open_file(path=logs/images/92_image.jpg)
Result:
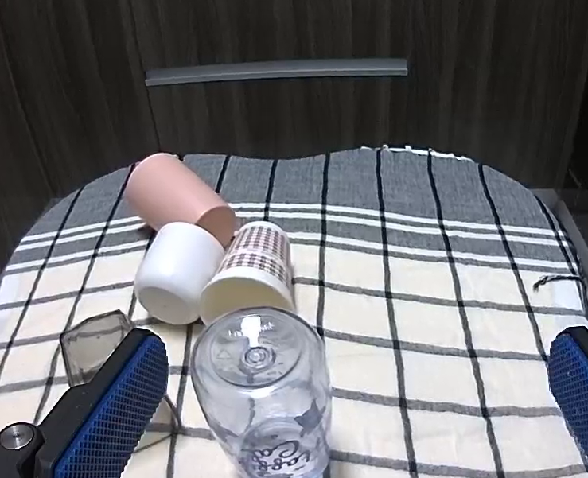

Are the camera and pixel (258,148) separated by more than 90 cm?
yes
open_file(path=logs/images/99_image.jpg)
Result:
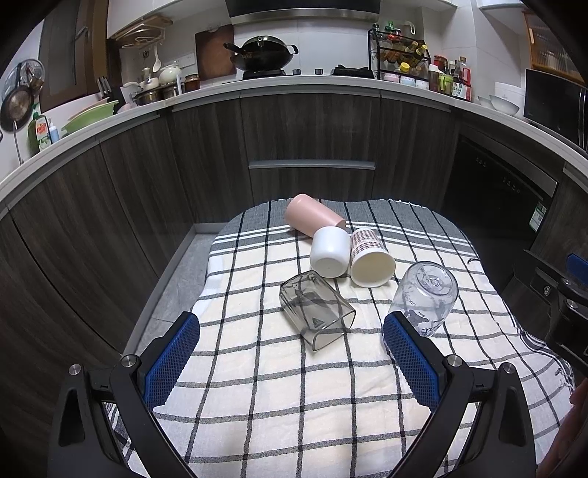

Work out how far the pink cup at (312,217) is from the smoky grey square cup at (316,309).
20.2 cm
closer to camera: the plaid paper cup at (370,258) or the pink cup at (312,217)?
the plaid paper cup
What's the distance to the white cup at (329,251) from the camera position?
34.2 cm
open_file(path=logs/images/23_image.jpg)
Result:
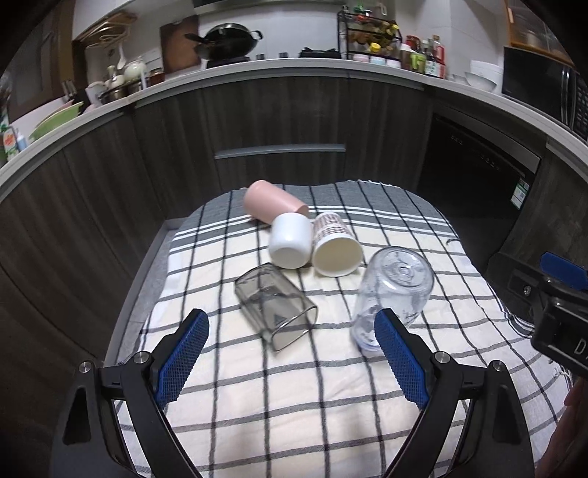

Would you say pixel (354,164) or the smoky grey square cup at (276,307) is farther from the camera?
pixel (354,164)
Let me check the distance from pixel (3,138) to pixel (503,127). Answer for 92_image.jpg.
122.2 cm
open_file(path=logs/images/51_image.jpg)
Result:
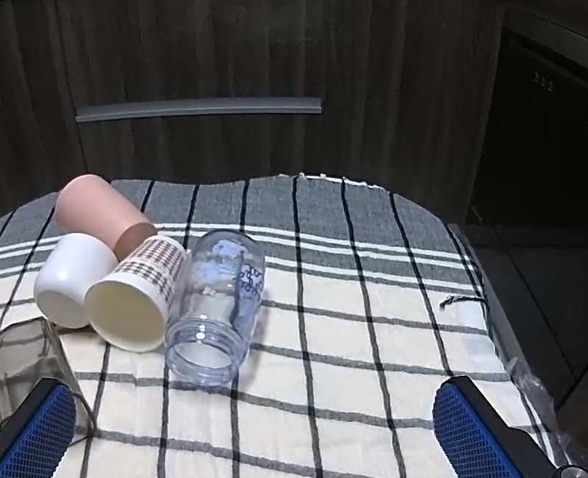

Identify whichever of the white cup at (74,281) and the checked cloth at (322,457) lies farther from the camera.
the white cup
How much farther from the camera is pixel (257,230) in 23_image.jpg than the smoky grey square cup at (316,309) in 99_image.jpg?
15.5 cm
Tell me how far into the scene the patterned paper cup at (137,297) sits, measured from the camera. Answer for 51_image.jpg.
33.0 cm
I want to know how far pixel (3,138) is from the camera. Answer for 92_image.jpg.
105.6 cm
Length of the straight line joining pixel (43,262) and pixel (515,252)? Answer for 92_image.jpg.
48.9 cm
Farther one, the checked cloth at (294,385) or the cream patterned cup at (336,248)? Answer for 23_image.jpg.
the cream patterned cup
